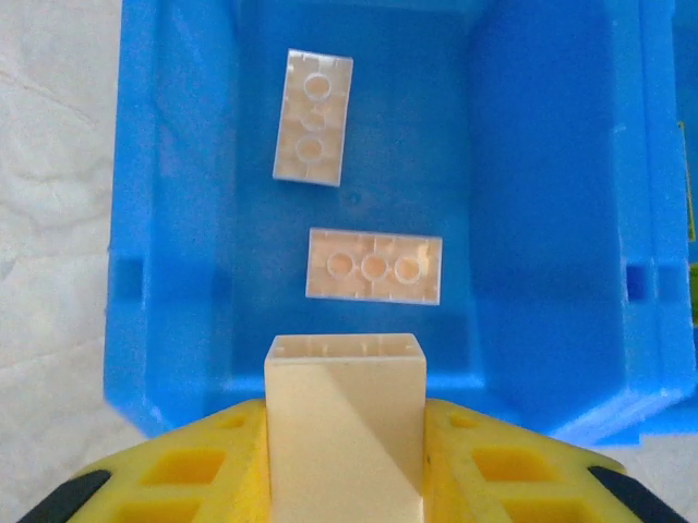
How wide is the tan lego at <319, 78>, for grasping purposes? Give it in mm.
31 mm

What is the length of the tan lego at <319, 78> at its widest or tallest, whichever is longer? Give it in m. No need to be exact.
0.06 m

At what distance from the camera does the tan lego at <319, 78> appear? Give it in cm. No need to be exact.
21 cm

